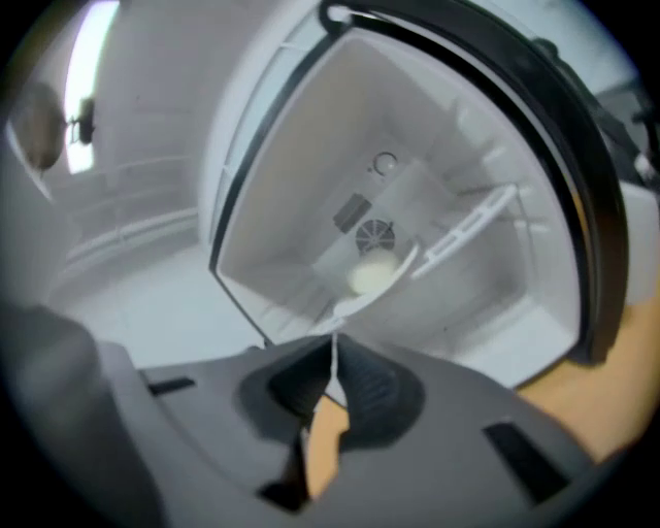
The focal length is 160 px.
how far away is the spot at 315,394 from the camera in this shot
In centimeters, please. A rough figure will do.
8 centimeters.
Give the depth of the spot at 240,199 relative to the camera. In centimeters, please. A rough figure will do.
15 centimeters.
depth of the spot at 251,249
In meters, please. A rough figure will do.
0.25 meters.
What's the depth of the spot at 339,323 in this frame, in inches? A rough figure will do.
8 inches.
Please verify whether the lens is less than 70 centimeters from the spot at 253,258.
Yes.
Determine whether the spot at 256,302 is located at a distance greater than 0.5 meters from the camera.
No.
